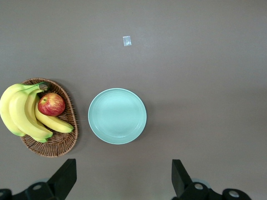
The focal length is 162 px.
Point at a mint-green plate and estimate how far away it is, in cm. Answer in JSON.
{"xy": [117, 116], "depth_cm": 56.6}
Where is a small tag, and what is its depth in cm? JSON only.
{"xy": [127, 40], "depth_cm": 52.2}
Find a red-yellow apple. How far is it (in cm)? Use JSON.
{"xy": [52, 103], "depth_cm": 49.3}
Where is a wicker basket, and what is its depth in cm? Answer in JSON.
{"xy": [58, 146], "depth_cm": 58.1}
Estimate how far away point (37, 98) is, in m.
0.516
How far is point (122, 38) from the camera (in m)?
0.520
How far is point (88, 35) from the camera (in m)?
0.520
